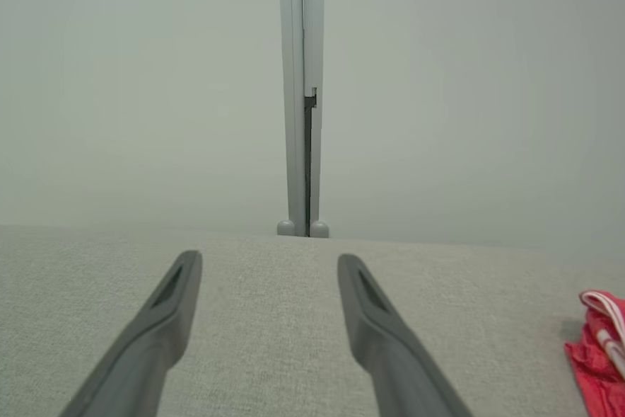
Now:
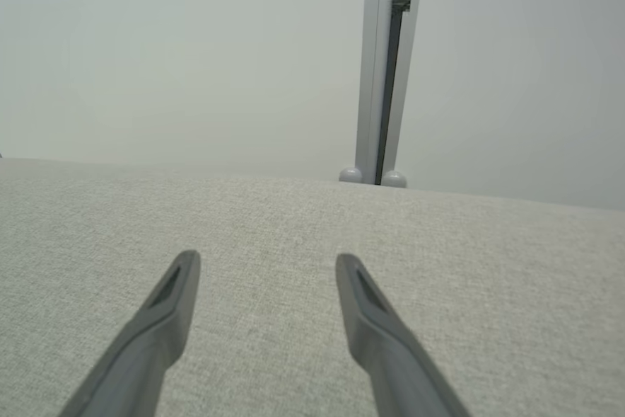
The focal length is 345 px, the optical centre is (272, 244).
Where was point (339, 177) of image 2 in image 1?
[277, 228]
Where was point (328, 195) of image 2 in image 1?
[261, 246]
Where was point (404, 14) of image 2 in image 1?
[313, 109]
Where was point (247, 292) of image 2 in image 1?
[210, 312]
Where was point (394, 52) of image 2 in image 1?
[308, 134]
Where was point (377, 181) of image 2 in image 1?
[307, 228]
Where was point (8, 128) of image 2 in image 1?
out of view
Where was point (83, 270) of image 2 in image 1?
[96, 309]
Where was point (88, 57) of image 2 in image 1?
[57, 134]
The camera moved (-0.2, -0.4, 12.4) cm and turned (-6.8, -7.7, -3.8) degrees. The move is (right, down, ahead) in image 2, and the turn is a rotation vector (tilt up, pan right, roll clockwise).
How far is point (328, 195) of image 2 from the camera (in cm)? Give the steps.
Same point in image 1: (261, 246)
Lens distortion: small
With the camera's turn undone = (261, 246) rotated by (6.8, 7.7, 3.8) degrees = (309, 206)
Shift in x = 309 - 328 = -19 px
Pixels from centre = 309 - 272 = 37 px
Depth = (focal length * move right - pixels from centre * move ahead) / shift = (345 * (-0.2) - 37 * 12.4) / (-19) = (-69 - 458.8) / (-19) = -527.8 / (-19) = 27.8 cm
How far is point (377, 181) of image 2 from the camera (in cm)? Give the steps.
Same point in image 1: (307, 228)
Lens distortion: small
With the camera's turn undone = (307, 228) rotated by (6.8, 7.7, 3.8) degrees = (358, 190)
Shift in x = 358 - 377 = -19 px
Pixels from centre = 358 - 272 = 86 px
Depth = (focal length * move right - pixels from centre * move ahead) / shift = (345 * (-0.2) - 86 * 12.4) / (-19) = (-69 - 1066.4) / (-19) = -1135.4 / (-19) = 59.8 cm
